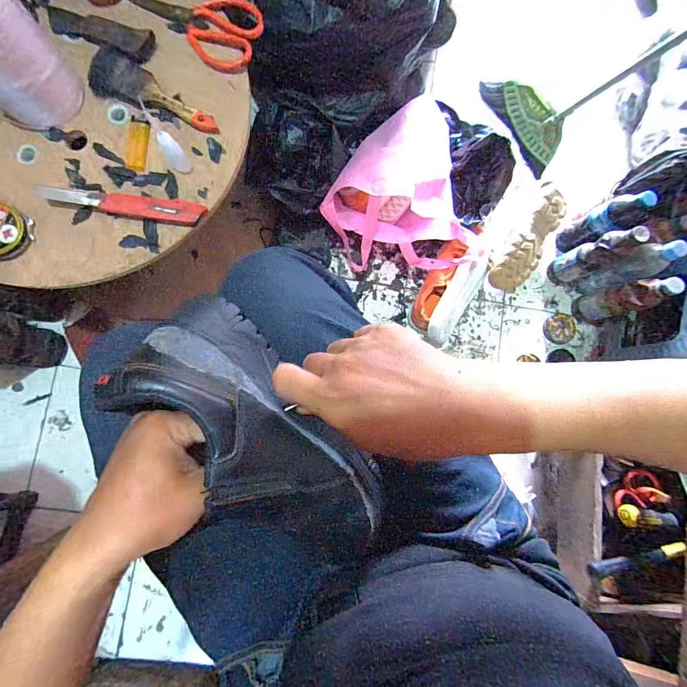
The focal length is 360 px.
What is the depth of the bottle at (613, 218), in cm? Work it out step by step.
Edge pixels: (556, 237), (658, 199)
Actual size parallel to the image plane ≈ 24.3 cm
Size in pixels = √((658 - 556)² + (237 - 199)²) = 109 px
Depth = focal length · actual size / size in pixels = 360 · 24.3 / 109 = 80.3 cm
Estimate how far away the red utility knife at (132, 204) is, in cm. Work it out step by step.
Edge pixels: (38, 193), (204, 216)
Actual size parallel to the image plane ≈ 22.8 cm
Size in pixels = √((204 - 38)² + (216 - 193)²) = 168 px
Depth = focal length · actual size / size in pixels = 360 · 22.8 / 168 = 48.9 cm
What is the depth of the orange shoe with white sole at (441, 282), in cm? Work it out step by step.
Edge pixels: (458, 240), (416, 329)
Actual size parallel to the image plane ≈ 22.9 cm
Size in pixels = √((458 - 416)² + (329 - 240)²) = 98 px
Depth = focal length · actual size / size in pixels = 360 · 22.9 / 98 = 84.1 cm
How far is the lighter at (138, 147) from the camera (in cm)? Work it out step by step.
Edge pixels: (141, 118), (134, 171)
Actual size parallel to the image plane ≈ 7.6 cm
Size in pixels = √((141 - 134)² + (171 - 118)²) = 53 px
Depth = focal length · actual size / size in pixels = 360 · 7.6 / 53 = 51.6 cm
